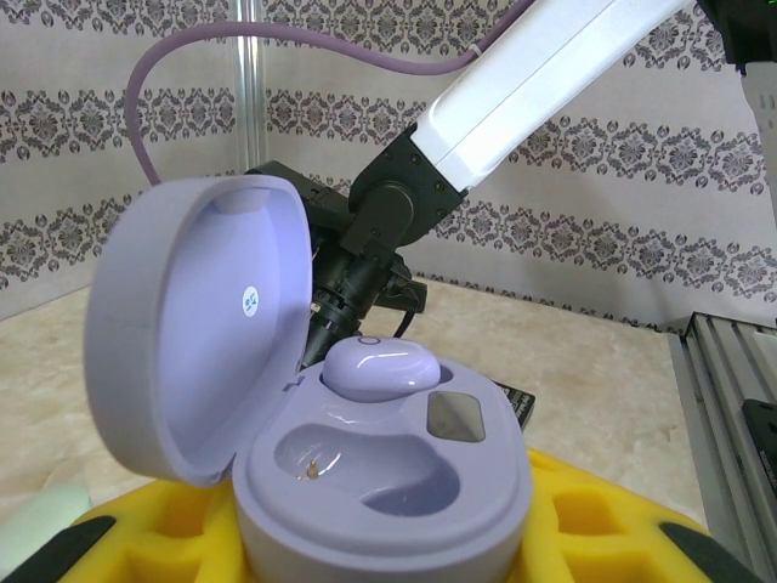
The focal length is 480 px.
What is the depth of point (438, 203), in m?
0.30
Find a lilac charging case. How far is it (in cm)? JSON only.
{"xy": [406, 488], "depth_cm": 6.4}
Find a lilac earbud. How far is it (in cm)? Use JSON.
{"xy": [368, 369], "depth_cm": 8.1}
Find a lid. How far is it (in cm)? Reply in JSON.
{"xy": [198, 312], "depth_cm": 7.0}
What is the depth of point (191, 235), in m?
0.06
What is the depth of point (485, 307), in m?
0.64
